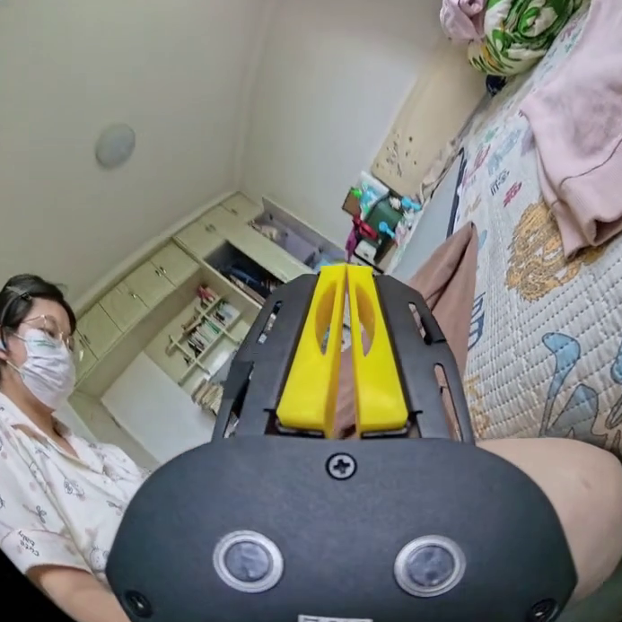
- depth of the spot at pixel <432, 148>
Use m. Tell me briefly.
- Its depth is about 2.16 m.
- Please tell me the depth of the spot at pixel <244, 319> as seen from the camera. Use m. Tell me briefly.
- 3.93 m.
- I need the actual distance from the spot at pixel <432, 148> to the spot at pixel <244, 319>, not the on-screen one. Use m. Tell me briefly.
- Roughly 3.45 m in a straight line.
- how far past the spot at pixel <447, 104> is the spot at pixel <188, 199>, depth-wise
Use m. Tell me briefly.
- That's about 1.79 m.
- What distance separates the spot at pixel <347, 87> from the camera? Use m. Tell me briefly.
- I'd estimate 2.19 m.
